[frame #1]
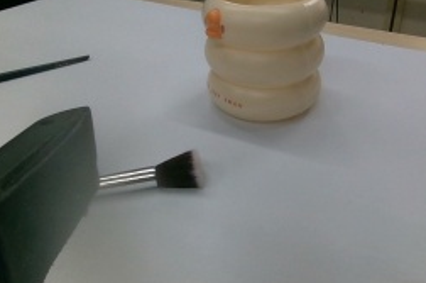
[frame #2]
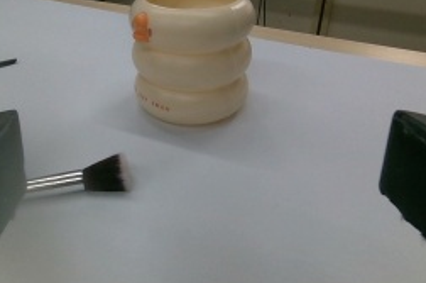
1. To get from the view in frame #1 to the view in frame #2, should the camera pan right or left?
right
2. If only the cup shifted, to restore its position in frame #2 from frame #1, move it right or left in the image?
left
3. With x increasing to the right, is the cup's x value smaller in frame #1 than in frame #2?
no
